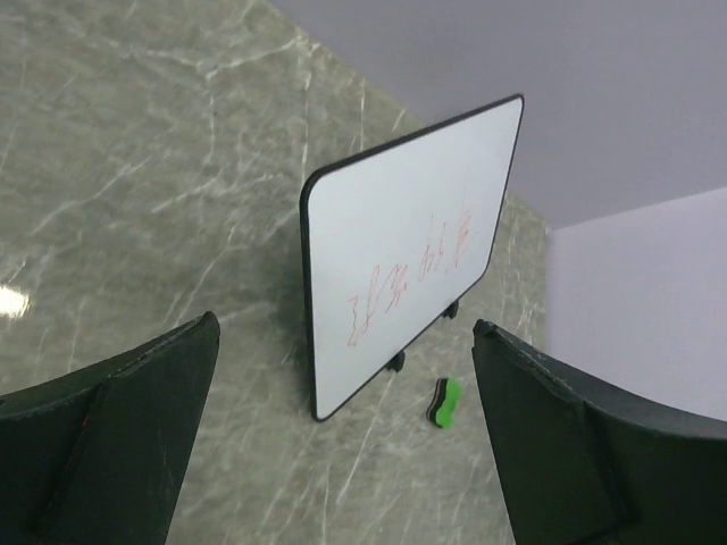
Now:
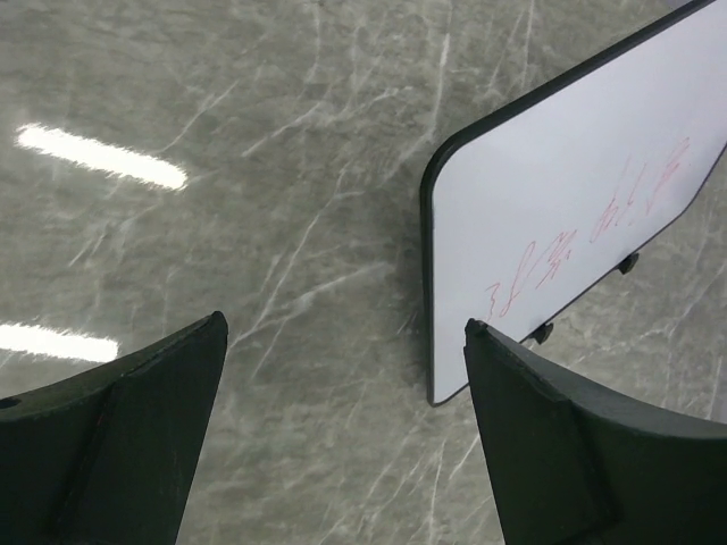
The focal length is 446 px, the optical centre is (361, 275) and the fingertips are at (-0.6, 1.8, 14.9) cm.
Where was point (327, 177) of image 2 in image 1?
[220, 234]
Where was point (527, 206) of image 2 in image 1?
[369, 234]
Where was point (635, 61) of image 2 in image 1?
[435, 143]
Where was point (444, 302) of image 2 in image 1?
[319, 305]
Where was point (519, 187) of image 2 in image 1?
[362, 217]
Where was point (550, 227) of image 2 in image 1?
[388, 257]
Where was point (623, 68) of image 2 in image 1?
[428, 146]
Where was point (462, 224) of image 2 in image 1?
[327, 236]
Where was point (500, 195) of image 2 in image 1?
[350, 219]
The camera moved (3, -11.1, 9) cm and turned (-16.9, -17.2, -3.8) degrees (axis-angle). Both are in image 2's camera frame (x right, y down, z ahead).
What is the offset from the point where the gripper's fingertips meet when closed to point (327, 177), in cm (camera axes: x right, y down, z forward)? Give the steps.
Match in image 1: (220, 234)
Lens distortion: small
Corrected for the turn = (220, 234) rotated by (16.9, 17.2, 3.8) degrees = (362, 93)
Disparity in y = 93 - 177 = -84 px
Pixels from centre = 93 - 275 = -182 px
Depth = (focal length × move down - pixels from centre × move ahead) / disparity = (446 × (-11.1) - (-182) × 9) / (-84) = (-4950.6 - (-1638)) / (-84) = -3312.6 / (-84) = 39.4 cm
Right of the camera = (x - centre x) × depth / focal length = (327 - 361) × 39.4 / 446 = -3.0 cm
Down from the camera = (y - centre y) × depth / focal length = (177 - 275) × 39.4 / 446 = -8.7 cm
Offset = (right, down, depth) - fingertips = (-3.0, -8.7, 39.4) - (-0.6, 1.8, 14.9) = (-2.4, -10.5, 24.5) cm
Between the fingers? no
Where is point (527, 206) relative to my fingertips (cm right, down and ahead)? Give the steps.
Match in image 1: (369, 234)
Lens distortion: small
Corrected for the turn = (369, 234) rotated by (16.9, 17.2, 3.8) degrees = (523, 92)
Disparity in y = 92 - 206 = -114 px
Pixels from centre = 92 - 275 = -183 px
Depth = (focal length × move down - pixels from centre × move ahead) / disparity = (446 × (-11.1) - (-183) × 9) / (-114) = (-4950.6 - (-1647)) / (-114) = -3303.6 / (-114) = 29.0 cm
Right of the camera = (x - centre x) × depth / focal length = (527 - 361) × 29.0 / 446 = 10.8 cm
Down from the camera = (y - centre y) × depth / focal length = (206 - 275) × 29.0 / 446 = -4.5 cm
Offset = (right, down, depth) - fingertips = (10.8, -4.5, 29.0) - (-0.6, 1.8, 14.9) = (11.4, -6.3, 14.1) cm
Between the fingers? no
